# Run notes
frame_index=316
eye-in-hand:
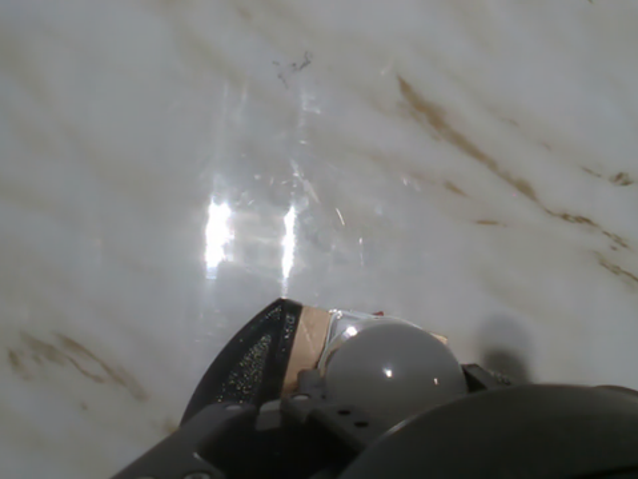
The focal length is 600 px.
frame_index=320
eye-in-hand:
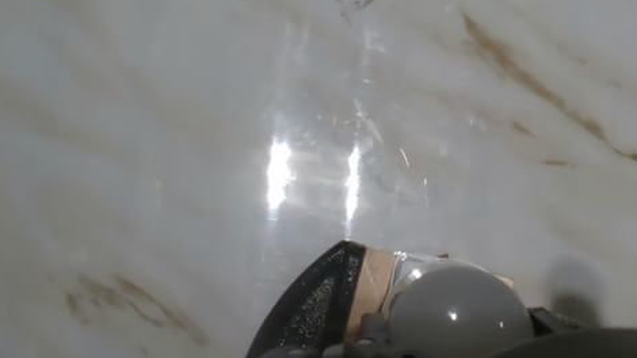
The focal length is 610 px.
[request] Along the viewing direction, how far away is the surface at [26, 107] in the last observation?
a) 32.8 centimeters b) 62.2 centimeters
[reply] a) 32.8 centimeters
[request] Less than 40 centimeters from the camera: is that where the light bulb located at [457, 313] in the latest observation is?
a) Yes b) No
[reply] a) Yes
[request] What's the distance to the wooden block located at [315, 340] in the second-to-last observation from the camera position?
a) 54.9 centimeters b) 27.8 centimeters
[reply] b) 27.8 centimeters
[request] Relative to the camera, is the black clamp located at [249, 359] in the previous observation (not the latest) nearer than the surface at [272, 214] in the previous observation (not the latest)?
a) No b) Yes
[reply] b) Yes
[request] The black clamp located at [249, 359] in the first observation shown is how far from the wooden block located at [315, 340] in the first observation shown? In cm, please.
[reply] 3.2 centimeters
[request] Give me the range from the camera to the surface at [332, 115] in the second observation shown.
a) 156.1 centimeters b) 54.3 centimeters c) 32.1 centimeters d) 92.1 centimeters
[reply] c) 32.1 centimeters
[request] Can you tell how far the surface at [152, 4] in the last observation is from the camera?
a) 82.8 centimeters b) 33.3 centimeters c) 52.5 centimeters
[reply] b) 33.3 centimeters
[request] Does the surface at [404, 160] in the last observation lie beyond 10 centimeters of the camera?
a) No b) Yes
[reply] b) Yes
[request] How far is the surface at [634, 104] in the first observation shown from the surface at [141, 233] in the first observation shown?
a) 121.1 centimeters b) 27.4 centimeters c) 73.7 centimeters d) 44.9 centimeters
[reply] b) 27.4 centimeters
